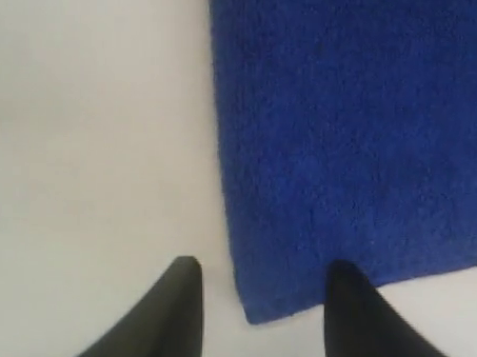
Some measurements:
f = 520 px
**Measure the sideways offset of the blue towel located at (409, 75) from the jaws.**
Right 4.3 centimeters.

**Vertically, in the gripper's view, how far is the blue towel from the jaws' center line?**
Up 4.3 centimeters.

